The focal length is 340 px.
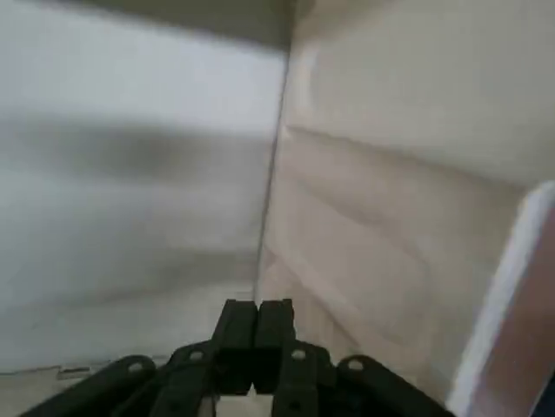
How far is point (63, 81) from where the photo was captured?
0.159m

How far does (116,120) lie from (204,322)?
0.459 feet

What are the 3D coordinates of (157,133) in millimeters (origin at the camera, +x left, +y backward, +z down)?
(64, -181, -40)

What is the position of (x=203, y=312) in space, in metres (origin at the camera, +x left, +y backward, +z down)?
(0.050, -0.227, 0.071)

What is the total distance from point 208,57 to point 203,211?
0.283 feet

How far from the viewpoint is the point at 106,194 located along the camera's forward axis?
0.181 meters

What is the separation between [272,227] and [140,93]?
0.108 m

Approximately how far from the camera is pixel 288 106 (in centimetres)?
19.8

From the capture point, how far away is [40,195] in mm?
170

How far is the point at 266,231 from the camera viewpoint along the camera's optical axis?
0.736ft

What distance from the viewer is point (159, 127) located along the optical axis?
0.181m

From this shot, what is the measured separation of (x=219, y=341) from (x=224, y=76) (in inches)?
5.48

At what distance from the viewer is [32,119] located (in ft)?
0.523

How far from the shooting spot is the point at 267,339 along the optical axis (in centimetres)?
10.9

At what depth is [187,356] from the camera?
9.8 centimetres

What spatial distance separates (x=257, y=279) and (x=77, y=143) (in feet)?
0.448

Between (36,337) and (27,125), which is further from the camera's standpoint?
(36,337)

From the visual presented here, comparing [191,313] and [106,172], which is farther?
[191,313]

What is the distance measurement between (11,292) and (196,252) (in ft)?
0.328

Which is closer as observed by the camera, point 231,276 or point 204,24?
point 204,24

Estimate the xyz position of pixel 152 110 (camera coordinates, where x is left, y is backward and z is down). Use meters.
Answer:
(0.065, -0.177, -0.051)
